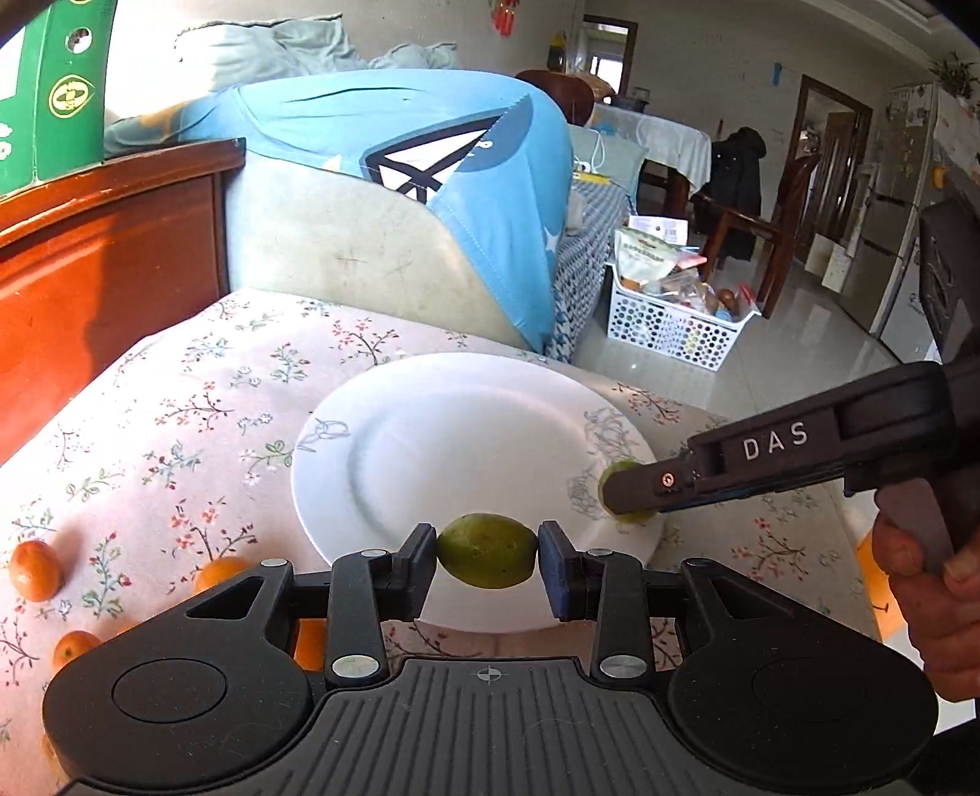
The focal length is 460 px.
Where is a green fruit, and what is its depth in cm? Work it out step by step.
Position in the image: (489, 550)
Opposite edges: (485, 589), (489, 513)
Span in pixels = √((489 - 485)² + (589 - 513)²) = 76 px
True span ≈ 2.3 cm
Distance from the camera = focal length × true span / span in pixels = 460 × 2.3 / 76 = 13.9 cm
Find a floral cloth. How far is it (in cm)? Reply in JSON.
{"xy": [184, 398], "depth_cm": 26.6}
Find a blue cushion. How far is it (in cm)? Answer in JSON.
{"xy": [429, 160], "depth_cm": 29.7}
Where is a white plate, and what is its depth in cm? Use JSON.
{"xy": [429, 441], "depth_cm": 26.4}
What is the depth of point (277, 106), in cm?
29.7
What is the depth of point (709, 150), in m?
1.830
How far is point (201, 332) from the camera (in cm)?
33.1
